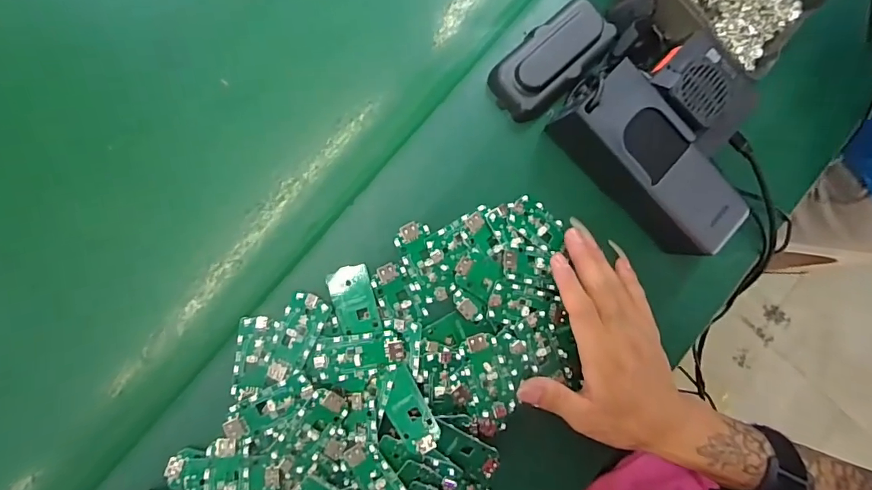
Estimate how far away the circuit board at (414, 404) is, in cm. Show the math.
Edges: (394, 372), (435, 447)
Actual size ≈ 6.3 cm
Size in pixels = √((435 − 394)² + (447 − 372)²) = 85 px
Focal length ≈ 470 px
Depth = focal length × actual size / size in pixels = 470 × 6.3 / 85 = 34.8 cm
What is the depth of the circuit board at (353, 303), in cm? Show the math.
Edges: (345, 266), (363, 333)
Actual size ≈ 5.3 cm
Size in pixels = √((363 − 345)² + (333 − 266)²) = 69 px
Depth = focal length × actual size / size in pixels = 470 × 5.3 / 69 = 36.1 cm
